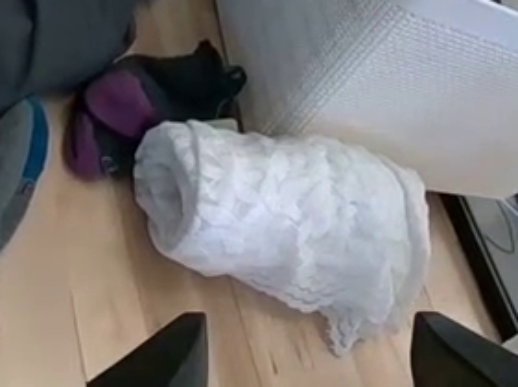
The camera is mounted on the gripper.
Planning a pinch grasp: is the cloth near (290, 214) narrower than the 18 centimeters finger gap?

yes

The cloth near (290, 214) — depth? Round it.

15 inches

